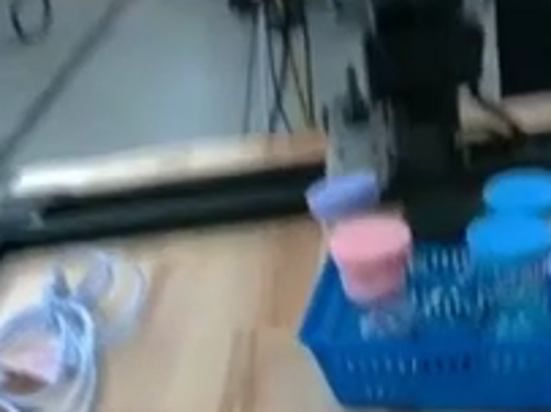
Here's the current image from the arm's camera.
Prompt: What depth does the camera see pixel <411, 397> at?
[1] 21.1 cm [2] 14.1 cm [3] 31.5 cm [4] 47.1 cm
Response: 4

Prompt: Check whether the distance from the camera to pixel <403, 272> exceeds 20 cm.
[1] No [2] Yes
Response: 2

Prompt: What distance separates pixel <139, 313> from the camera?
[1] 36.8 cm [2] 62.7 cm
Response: 2

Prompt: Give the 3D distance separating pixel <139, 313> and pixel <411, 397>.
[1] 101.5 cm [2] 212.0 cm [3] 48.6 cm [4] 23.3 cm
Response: 4

